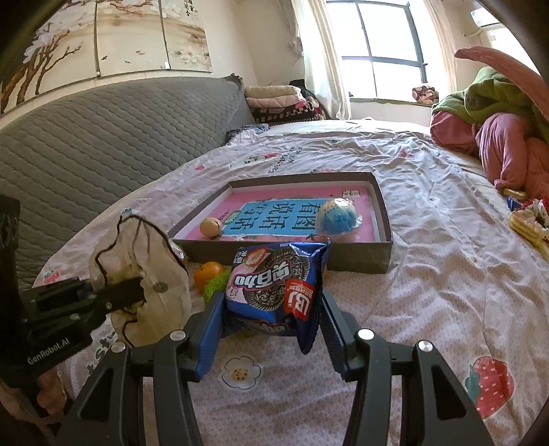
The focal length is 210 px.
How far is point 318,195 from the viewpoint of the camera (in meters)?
0.365

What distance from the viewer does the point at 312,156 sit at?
0.597m

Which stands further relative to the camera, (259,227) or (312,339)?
(259,227)

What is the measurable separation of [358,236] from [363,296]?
90 millimetres

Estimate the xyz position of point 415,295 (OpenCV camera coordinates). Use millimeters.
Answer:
(134, 52, 160)

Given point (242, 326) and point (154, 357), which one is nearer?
point (154, 357)

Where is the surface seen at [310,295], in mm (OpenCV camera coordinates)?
(18, 27, 99)

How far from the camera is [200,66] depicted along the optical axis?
1.284m

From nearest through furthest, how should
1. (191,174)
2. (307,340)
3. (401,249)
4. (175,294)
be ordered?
(307,340), (175,294), (401,249), (191,174)

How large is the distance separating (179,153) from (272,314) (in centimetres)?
110.8

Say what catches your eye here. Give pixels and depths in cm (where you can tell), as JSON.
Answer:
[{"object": "bed", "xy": [429, 220], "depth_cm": 23.7}, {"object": "shallow box", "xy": [357, 257], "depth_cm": 19.5}, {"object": "blue cookie bag", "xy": [278, 288], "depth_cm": 10.3}, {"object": "bedsheet", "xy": [429, 274], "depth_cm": 17.3}, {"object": "panelled blossom painting", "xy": [113, 34]}, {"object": "grey quilted headboard", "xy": [113, 137], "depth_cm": 60.5}]

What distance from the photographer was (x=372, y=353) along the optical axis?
62 mm

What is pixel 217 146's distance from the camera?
49.20 inches

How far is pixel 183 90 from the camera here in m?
0.955

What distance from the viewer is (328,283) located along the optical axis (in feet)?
0.641

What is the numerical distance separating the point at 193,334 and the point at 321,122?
171.4cm

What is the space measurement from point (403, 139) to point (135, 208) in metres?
0.976

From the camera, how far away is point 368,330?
0.075 m
